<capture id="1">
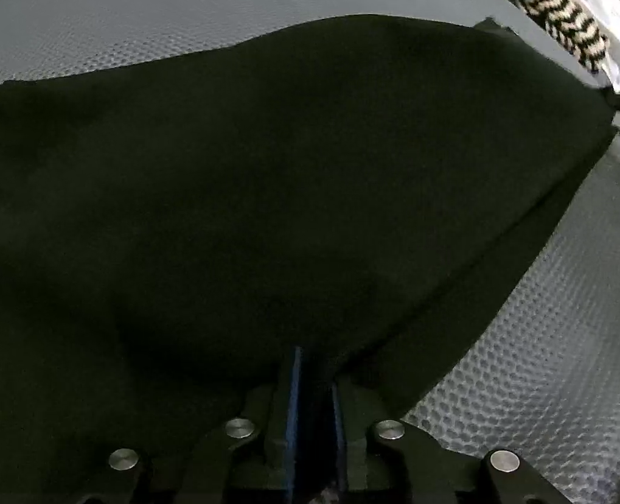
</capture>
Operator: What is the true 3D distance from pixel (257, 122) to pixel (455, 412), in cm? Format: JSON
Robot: {"value_cm": 15}
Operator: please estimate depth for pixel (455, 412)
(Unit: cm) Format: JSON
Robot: {"value_cm": 13}
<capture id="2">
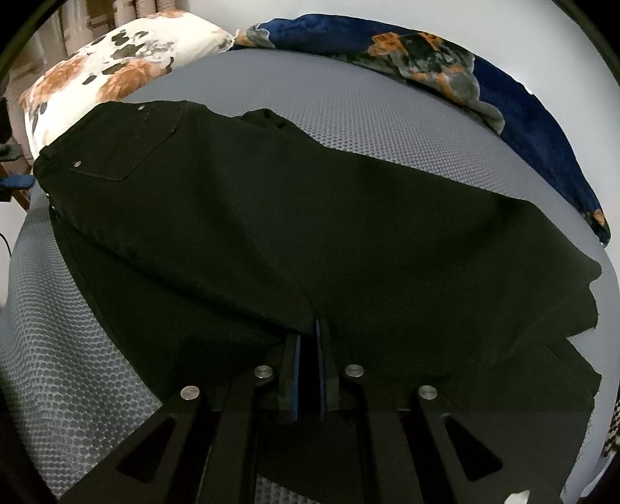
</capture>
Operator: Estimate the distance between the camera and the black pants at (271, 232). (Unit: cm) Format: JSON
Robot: {"value_cm": 14}
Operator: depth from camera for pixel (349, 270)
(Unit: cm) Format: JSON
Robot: {"value_cm": 13}
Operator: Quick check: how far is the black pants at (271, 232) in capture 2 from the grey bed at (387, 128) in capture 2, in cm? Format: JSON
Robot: {"value_cm": 19}
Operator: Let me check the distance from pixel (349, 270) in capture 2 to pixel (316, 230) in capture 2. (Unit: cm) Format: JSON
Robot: {"value_cm": 3}
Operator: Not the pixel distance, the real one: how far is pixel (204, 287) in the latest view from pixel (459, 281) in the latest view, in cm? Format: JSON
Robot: {"value_cm": 15}
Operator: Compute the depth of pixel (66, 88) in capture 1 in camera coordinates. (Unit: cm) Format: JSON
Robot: {"value_cm": 15}
